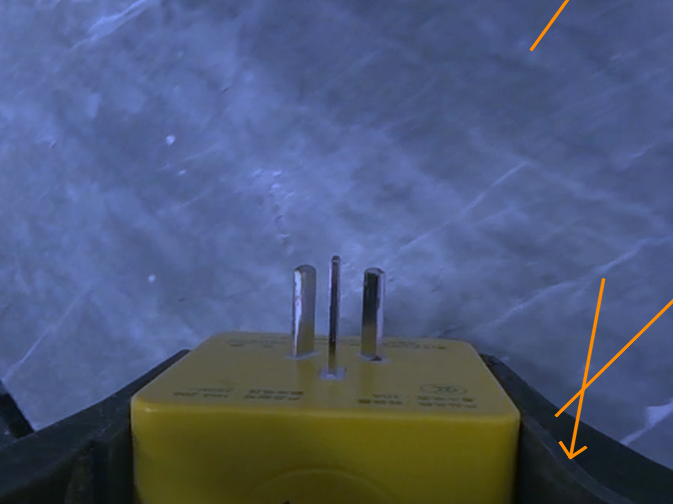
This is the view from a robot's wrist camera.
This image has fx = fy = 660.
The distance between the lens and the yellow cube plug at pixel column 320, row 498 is 9 centimetres.
